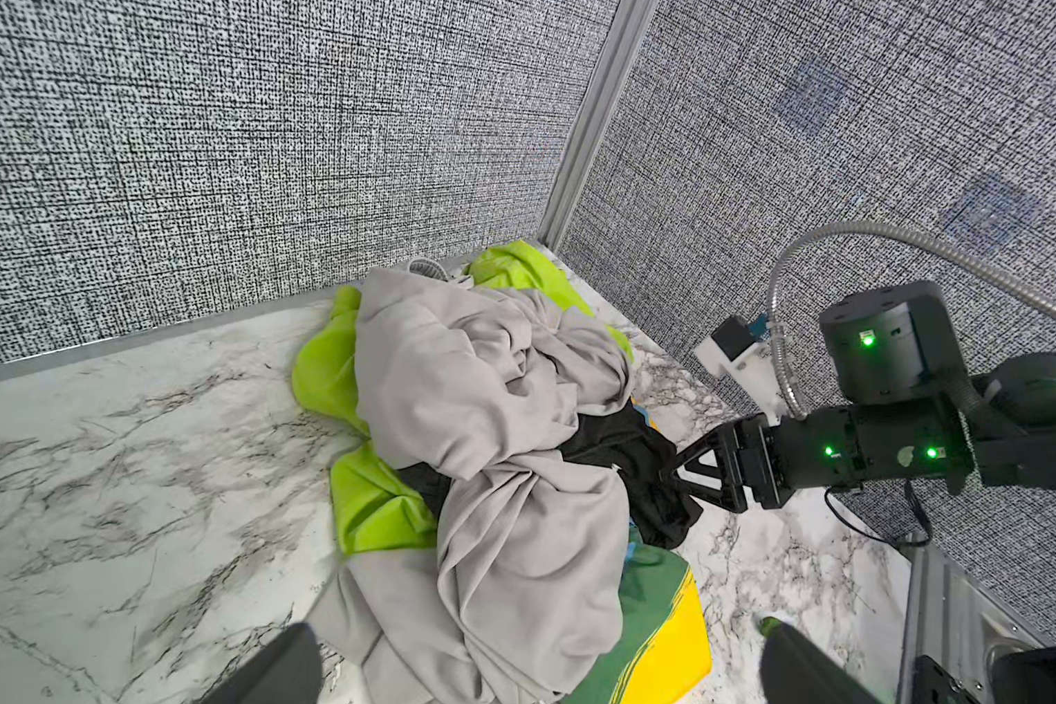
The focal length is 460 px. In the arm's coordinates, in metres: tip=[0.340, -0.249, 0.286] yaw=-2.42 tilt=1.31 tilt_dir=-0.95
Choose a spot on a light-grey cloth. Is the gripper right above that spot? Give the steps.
Light-grey cloth: pixel (504, 505)
Where the gripper would land: below the picture
Error right in the picture ≈ 0.041 m
Error up in the picture ≈ 0.150 m
Picture right, in the arm's axes = (cos(yaw), sin(yaw)) = (cos(-2.42), sin(-2.42)) = (-0.751, -0.661)
Picture up, in the arm's axes = (-sin(yaw), cos(yaw)) = (0.661, -0.751)
Move = error right · picture right + error up · picture up = 0.041 · (-0.751, -0.661) + 0.150 · (0.661, -0.751) = (0.068, -0.140) m
New position = tip + move = (0.340, -0.249) + (0.068, -0.140) = (0.408, -0.389) m
Distance to move = √(0.068² + (-0.140)²) = 0.156 m
Lined up (within 0.02 m)? 0.156 ≥ 0.02, so no
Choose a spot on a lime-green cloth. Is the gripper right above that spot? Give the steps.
Lime-green cloth: pixel (324, 375)
Where the gripper would land: below the picture
Error right in the picture ≈ -0.117 m
Error up in the picture ≈ 0.284 m
Picture right, in the arm's axes = (cos(yaw), sin(yaw)) = (cos(-2.42), sin(-2.42)) = (-0.751, -0.661)
Picture up, in the arm's axes = (-sin(yaw), cos(yaw)) = (0.661, -0.751)
Move = error right · picture right + error up · picture up = -0.117 · (-0.751, -0.661) + 0.284 · (0.661, -0.751) = (0.276, -0.136) m
New position = tip + move = (0.340, -0.249) + (0.276, -0.136) = (0.616, -0.385) m
Distance to move = √(0.276² + (-0.136)²) = 0.308 m
Lined up (within 0.02 m)? 0.308 ≥ 0.02, so no
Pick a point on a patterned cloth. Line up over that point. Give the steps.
Patterned cloth: pixel (647, 649)
Where the gripper would land: below the picture
Error right in the picture ≈ 0.155 m
Error up in the picture ≈ 0.084 m
Picture right, in the arm's axes = (cos(yaw), sin(yaw)) = (cos(-2.42), sin(-2.42)) = (-0.751, -0.661)
Picture up, in the arm's axes = (-sin(yaw), cos(yaw)) = (0.661, -0.751)
Move = error right · picture right + error up · picture up = 0.155 · (-0.751, -0.661) + 0.084 · (0.661, -0.751) = (-0.061, -0.166) m
New position = tip + move = (0.340, -0.249) + (-0.061, -0.166) = (0.279, -0.415) m
Distance to move = √((-0.061)² + (-0.166)²) = 0.177 m
Already lined up (within 0.02 m)? 0.177 ≥ 0.02, so no
